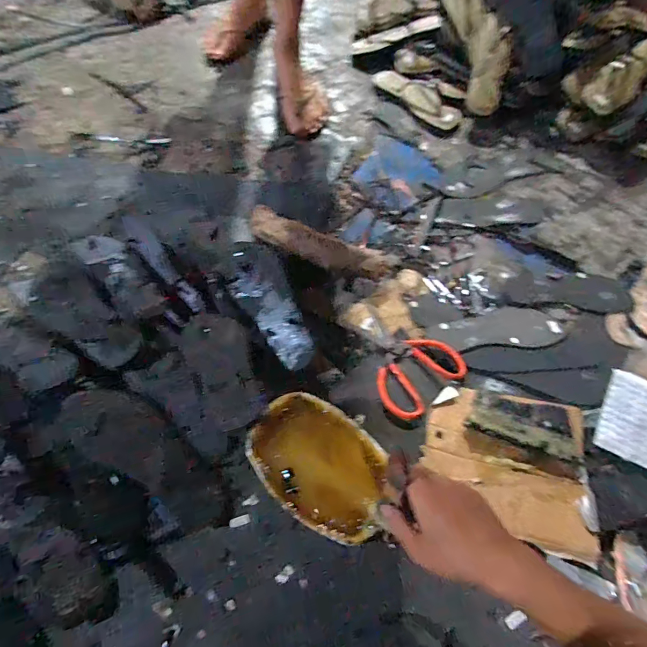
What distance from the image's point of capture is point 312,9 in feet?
4.171

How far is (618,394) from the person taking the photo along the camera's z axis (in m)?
0.597

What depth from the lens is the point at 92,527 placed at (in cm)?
51.3

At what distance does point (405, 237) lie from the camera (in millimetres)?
808

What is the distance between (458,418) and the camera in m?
0.590

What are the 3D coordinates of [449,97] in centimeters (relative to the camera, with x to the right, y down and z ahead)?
(28.5, -50.5, 95.5)

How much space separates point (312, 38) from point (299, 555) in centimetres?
132.3

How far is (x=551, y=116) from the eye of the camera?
944mm

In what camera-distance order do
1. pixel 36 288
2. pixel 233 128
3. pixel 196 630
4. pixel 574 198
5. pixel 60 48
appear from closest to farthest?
pixel 196 630 < pixel 36 288 < pixel 574 198 < pixel 233 128 < pixel 60 48

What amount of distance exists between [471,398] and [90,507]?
1.759ft

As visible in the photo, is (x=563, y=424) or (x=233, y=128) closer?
(x=563, y=424)

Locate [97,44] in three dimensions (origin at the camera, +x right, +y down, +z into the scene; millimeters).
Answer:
(-563, -692, 1083)

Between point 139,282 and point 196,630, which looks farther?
point 139,282

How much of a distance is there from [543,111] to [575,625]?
3.293 feet

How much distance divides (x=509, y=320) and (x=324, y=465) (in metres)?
0.420

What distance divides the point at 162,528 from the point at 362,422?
1.000 ft

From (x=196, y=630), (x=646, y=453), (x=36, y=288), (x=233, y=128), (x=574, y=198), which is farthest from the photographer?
(x=233, y=128)

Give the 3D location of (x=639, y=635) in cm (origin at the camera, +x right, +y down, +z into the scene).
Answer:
(22.7, 22.4, 27.9)

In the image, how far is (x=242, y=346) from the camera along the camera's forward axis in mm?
636

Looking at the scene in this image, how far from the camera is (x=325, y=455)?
1.689 ft

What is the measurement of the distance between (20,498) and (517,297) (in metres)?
0.803

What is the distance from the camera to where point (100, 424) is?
1.810 ft
